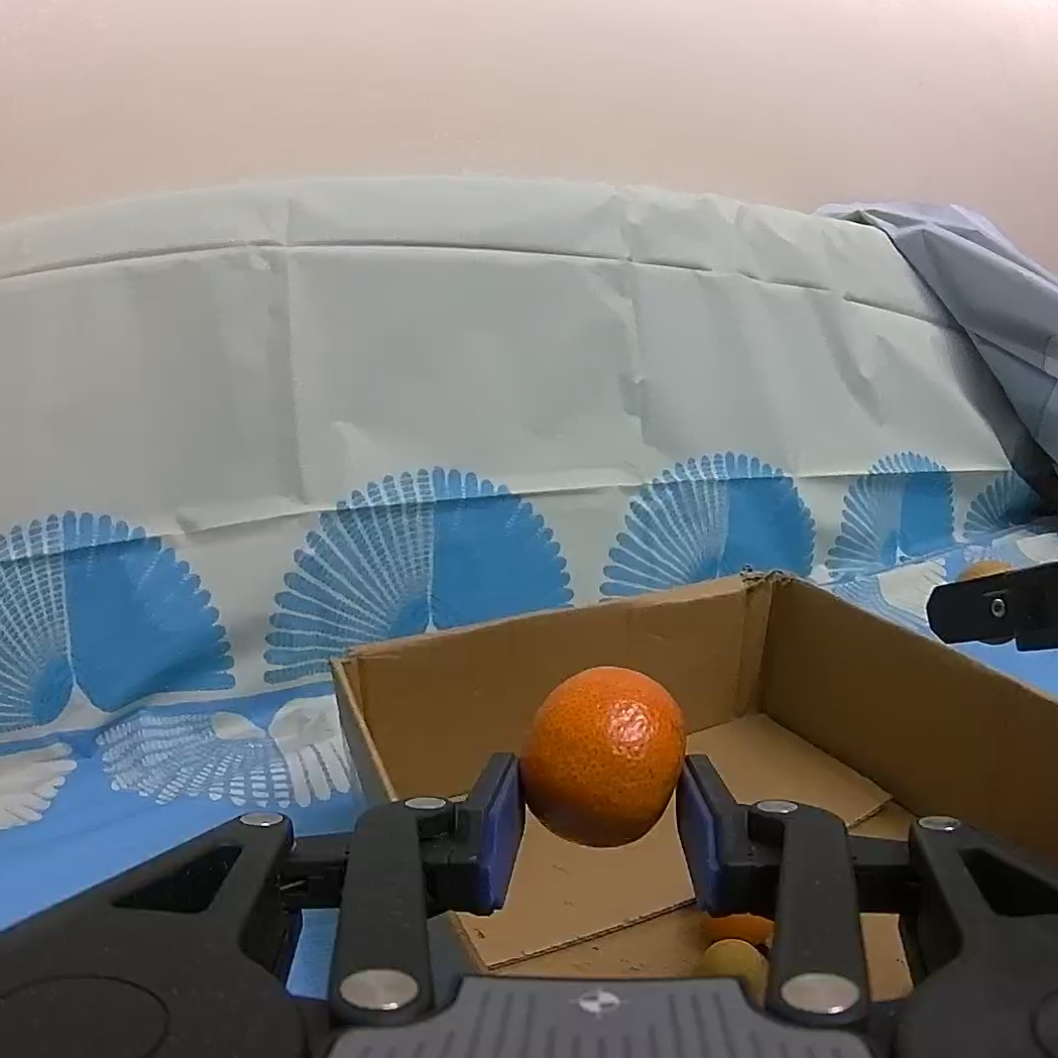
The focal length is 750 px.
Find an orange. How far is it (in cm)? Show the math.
Position in the image: (600, 765)
Edge pixels: (573, 841), (632, 671)
Span in pixels = √((632 − 573)² + (841 − 671)²) = 180 px
Physical span ≈ 3.7 cm
Distance = focal length × physical span ÷ span in pixels = 750 × 3.7 ÷ 180 = 15.4 cm
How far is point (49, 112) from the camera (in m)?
0.464
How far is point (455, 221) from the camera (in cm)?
59.0
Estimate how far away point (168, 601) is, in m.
0.497
